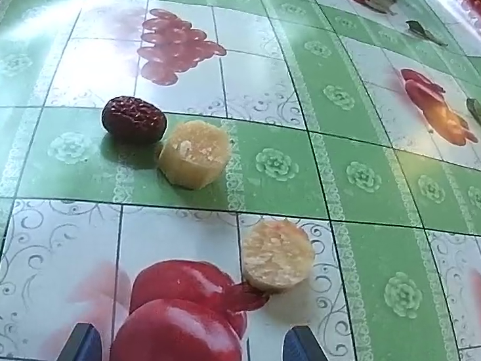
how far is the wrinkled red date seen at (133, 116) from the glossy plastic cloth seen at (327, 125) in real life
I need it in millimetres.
~115 millimetres
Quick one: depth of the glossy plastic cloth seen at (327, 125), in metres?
~0.219 metres
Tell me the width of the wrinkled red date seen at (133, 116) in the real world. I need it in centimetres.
~3.0 centimetres
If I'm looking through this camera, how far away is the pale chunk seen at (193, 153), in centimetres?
~16.3 centimetres
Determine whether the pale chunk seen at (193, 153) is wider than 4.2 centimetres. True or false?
false
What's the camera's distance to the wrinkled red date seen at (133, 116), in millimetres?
~172 millimetres
